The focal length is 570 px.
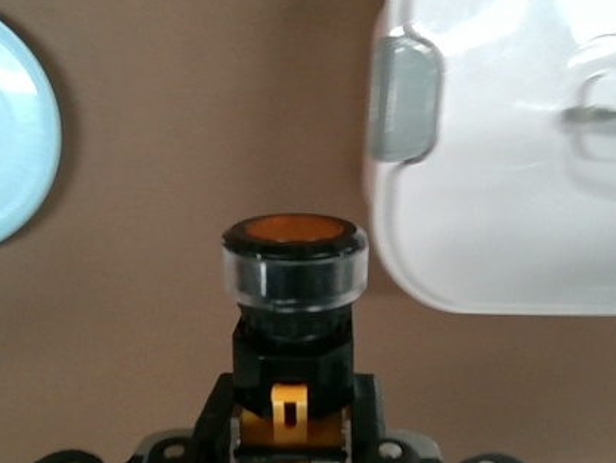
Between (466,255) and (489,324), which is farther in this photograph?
(489,324)

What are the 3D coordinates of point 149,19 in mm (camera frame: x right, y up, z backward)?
(-115, 155, -417)

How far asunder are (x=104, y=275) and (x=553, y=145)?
1.103 feet

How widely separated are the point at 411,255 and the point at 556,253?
0.295 ft

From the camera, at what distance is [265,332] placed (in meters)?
0.128

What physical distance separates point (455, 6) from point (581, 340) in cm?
36.1

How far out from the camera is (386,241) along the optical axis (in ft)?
1.038

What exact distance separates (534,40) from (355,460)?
0.259m

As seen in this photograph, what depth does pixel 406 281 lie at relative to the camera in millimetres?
324

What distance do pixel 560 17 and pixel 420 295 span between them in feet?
0.562

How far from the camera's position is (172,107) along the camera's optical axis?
432 millimetres

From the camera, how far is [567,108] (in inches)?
12.28

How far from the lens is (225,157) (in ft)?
1.458

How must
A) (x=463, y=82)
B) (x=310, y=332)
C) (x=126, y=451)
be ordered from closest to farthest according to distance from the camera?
(x=310, y=332) < (x=463, y=82) < (x=126, y=451)

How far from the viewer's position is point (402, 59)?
291 mm

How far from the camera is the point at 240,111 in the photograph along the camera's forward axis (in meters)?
0.439

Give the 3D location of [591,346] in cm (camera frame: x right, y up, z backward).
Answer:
(26.3, -10.7, -52.2)

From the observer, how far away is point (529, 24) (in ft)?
0.980

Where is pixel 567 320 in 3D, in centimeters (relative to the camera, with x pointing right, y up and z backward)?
(23.7, -8.1, -51.3)

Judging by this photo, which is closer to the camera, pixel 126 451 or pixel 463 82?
pixel 463 82

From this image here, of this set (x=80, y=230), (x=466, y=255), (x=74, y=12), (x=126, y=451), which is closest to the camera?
(x=466, y=255)

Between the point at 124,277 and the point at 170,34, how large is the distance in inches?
7.41

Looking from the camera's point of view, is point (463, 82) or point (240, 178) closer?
point (463, 82)
